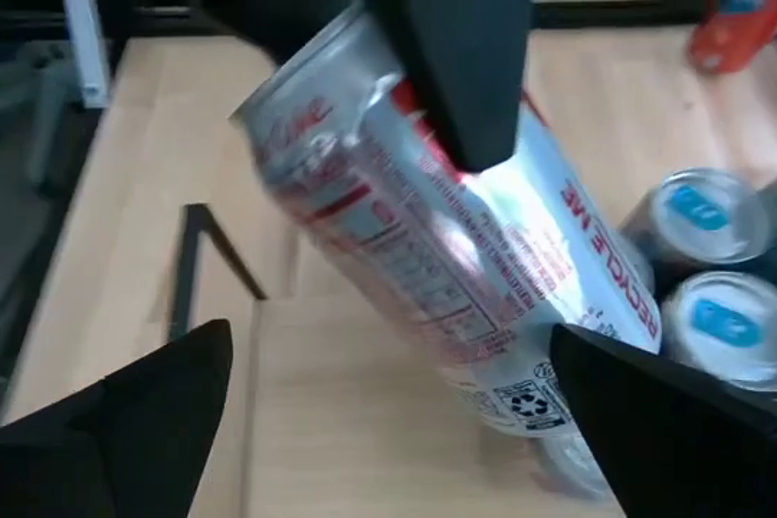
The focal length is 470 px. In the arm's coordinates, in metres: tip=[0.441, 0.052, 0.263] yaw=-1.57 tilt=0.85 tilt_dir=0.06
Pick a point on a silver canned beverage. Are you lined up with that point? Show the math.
Silver canned beverage: at (423, 230)
Going straight down, the gripper lands at: (404, 339)
Offset right in the picture ~ 0.004 m
Offset up in the picture ~ 0.014 m
Picture right, in the arm's axes = (cos(yaw), sin(yaw)) = (cos(-1.57), sin(-1.57)) = (0.001, -1.000)
Picture up, in the arm's axes = (-sin(yaw), cos(yaw)) = (1.000, 0.001)
Move = offset right * picture right + offset up * picture up = 0.004 * (0.001, -1.000) + 0.014 * (1.000, 0.001) = (0.014, -0.004) m
New position = tip + move = (0.441, 0.052) + (0.014, -0.004) = (0.455, 0.048) m
Distance to move = sqrt(0.014**2 + (-0.004)**2) = 0.015 m
Lined up (within 0.02 m)? 0.015 < 0.02, so yes
